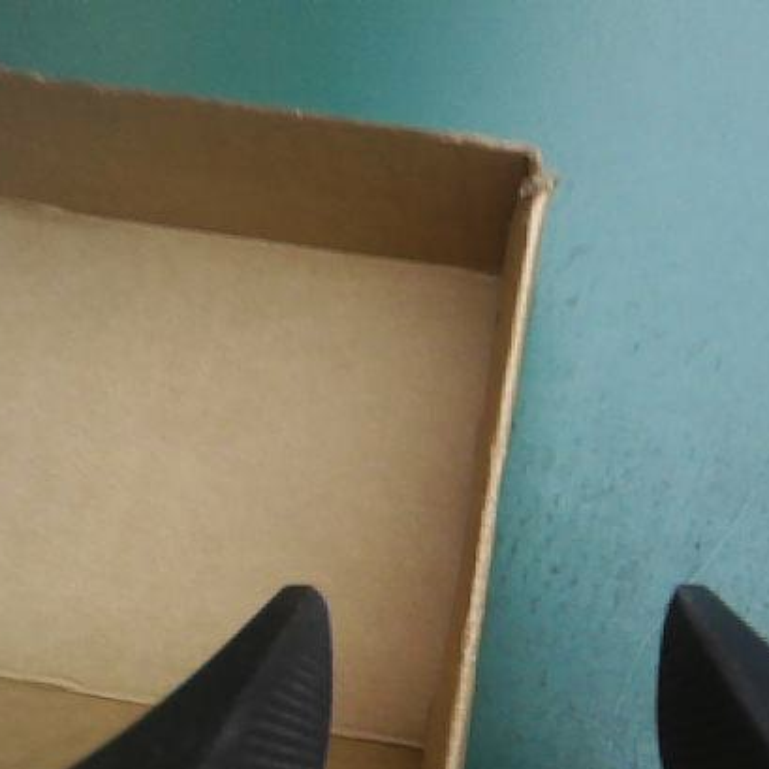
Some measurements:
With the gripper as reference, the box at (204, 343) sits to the left.
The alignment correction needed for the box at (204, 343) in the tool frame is 10.7 centimetres to the left and 2.9 centimetres down.
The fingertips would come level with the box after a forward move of 23.6 centimetres.
